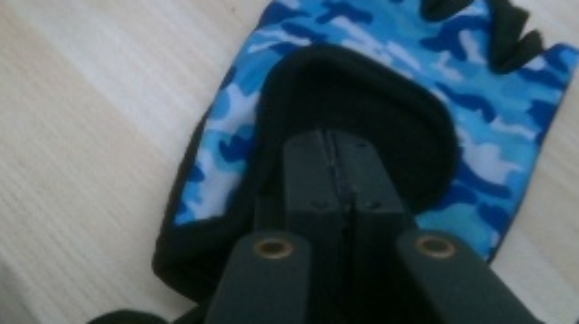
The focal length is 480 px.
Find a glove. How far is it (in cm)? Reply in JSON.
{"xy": [389, 58], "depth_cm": 13.4}
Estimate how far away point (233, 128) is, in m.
0.10
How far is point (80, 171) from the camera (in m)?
0.12
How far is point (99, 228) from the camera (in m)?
0.12
